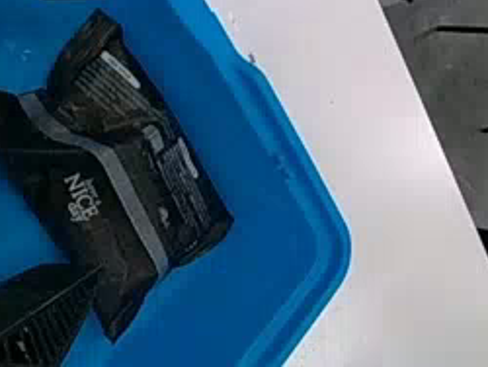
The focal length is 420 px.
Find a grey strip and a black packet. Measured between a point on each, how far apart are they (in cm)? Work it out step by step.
Grey strip: at (47, 125), depth ≈ 18.3 cm
Black packet: at (88, 141), depth ≈ 18.5 cm
Offset across the image ≈ 1.9 cm
Depth offset = 18.5 − 18.3 = 0.2 cm
Distance = √(offset across the image² + depth offset²) = √(1.9² + 0.2²) = 1.9 cm
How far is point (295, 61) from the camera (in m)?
0.297
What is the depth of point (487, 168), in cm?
193.1
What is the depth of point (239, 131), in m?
0.203
